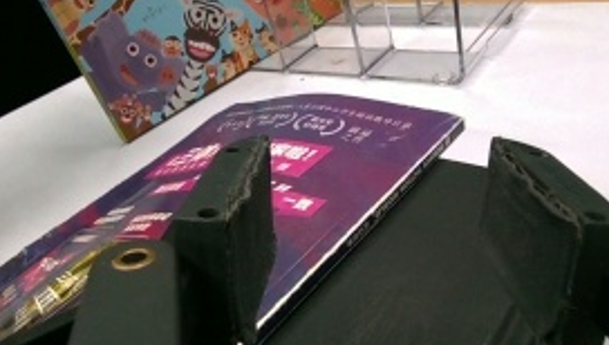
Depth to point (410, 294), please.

~149 mm.

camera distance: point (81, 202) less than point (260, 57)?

Yes.

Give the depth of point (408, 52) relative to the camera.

~377 mm.

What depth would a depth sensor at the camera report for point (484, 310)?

~137 mm.

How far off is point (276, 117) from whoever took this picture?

~261 mm.

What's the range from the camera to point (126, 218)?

~245 mm.

